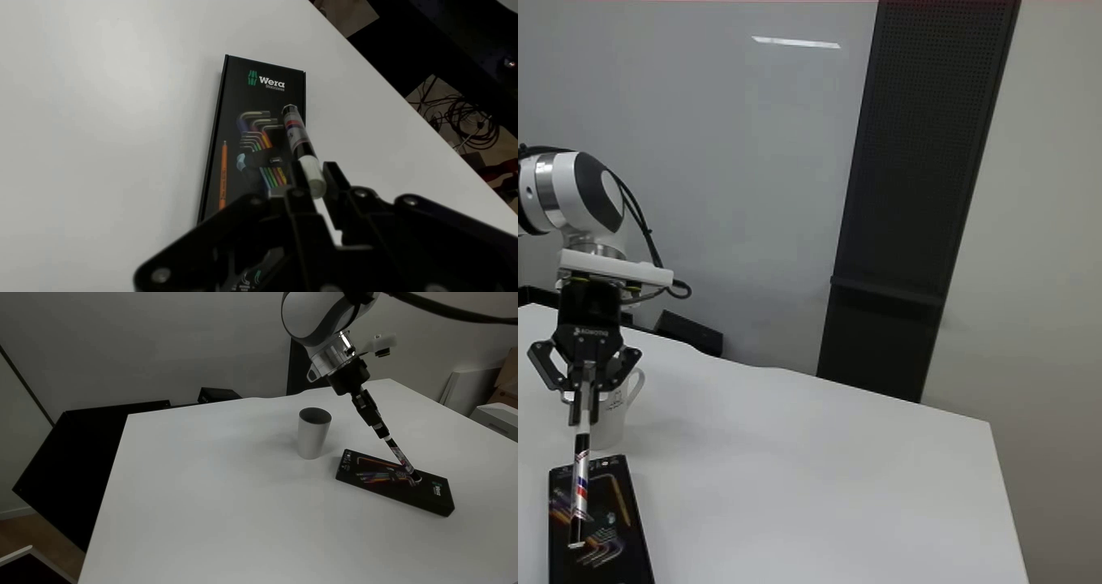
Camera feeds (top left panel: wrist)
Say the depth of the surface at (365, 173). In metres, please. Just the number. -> 0.353
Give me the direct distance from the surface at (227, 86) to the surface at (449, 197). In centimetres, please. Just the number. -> 30.3
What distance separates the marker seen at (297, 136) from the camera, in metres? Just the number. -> 0.214
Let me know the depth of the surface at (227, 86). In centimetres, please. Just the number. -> 31.6
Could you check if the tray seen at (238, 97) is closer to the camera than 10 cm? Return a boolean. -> false
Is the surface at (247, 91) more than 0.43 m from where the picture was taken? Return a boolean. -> false
